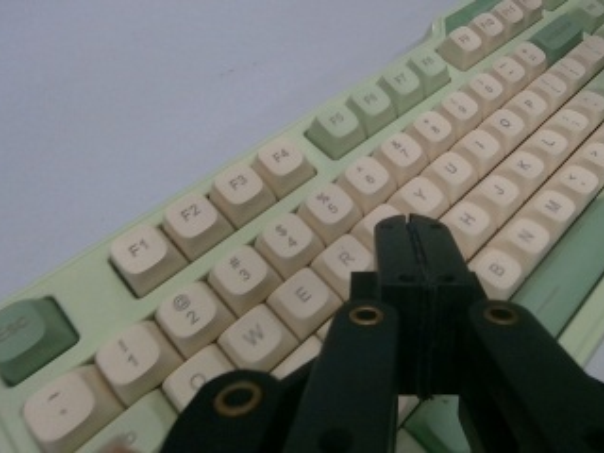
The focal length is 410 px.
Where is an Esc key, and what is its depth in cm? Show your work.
Location: (21, 335)
Opposite edges: (7, 307), (45, 364)
Apparent span = √((45 − 7)² + (364 − 307)²) = 69 px
Real span ≈ 1.9 cm
Depth = focal length × real span ÷ apparent span = 410 × 1.9 ÷ 69 = 11.3 cm
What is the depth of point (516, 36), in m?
0.219
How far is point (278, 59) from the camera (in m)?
0.249
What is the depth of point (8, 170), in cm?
19.5
